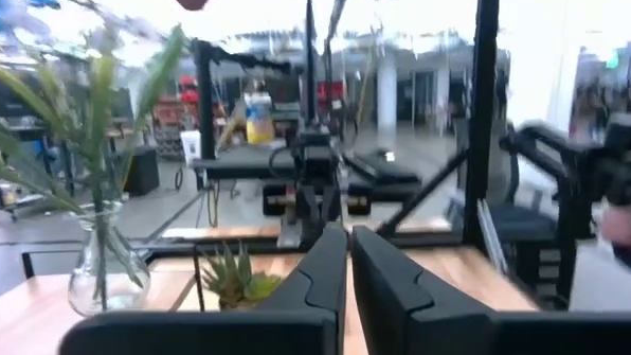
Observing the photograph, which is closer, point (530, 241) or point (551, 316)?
point (551, 316)

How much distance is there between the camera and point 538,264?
0.86 meters

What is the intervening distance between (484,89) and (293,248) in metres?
0.52

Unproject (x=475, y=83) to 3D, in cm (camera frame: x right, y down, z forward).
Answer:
(31.7, -18.6, 67.5)

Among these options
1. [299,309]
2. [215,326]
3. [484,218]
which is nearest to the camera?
[215,326]

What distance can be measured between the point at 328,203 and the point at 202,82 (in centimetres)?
67.0

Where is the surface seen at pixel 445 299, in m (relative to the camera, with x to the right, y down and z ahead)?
(0.023, 0.022, 0.061)

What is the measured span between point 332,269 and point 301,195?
503 millimetres

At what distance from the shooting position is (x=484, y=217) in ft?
2.50

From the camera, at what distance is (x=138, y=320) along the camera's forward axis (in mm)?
35

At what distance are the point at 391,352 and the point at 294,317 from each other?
0.04 meters

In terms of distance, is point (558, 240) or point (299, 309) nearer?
point (299, 309)

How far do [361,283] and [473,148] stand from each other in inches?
28.45

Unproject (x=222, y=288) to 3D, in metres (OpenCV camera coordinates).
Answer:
(-0.149, 0.178, 0.547)

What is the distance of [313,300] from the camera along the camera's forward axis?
6.1 centimetres

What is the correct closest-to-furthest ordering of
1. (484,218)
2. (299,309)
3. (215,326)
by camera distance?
1. (215,326)
2. (299,309)
3. (484,218)

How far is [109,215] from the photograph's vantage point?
32.5cm

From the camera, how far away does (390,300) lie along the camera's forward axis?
0.215ft

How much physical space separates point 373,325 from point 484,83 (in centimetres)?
70.7

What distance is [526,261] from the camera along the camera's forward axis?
86.0 centimetres

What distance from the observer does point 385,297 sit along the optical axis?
2.70 inches

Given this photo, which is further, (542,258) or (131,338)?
(542,258)

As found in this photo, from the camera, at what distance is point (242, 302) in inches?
21.71
